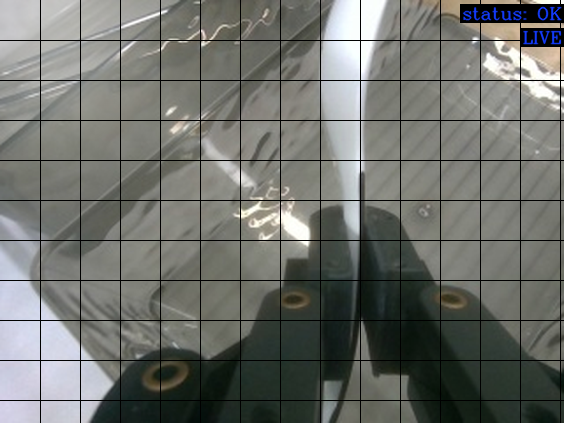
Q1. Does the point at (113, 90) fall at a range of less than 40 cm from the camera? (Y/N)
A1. Y

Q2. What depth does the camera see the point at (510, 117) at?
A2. 21.0 cm

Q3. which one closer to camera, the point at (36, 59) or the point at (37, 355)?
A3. The point at (37, 355)

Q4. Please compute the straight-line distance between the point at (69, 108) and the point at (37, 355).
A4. 11.9 cm

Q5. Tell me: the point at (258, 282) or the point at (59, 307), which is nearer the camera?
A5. The point at (59, 307)

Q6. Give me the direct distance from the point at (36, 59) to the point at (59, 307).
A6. 21.1 cm

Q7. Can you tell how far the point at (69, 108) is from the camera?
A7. 15.1 cm

